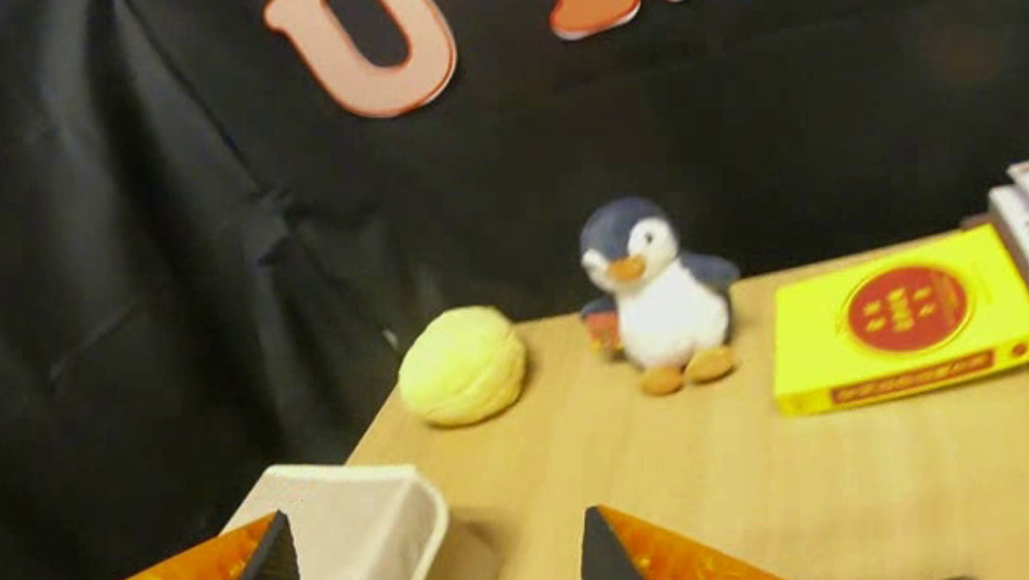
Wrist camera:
- how wide would u say the yellow ball is
- 18.1 cm.
- Give me the range from the camera to the tabletop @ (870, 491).
- 34.5 cm.
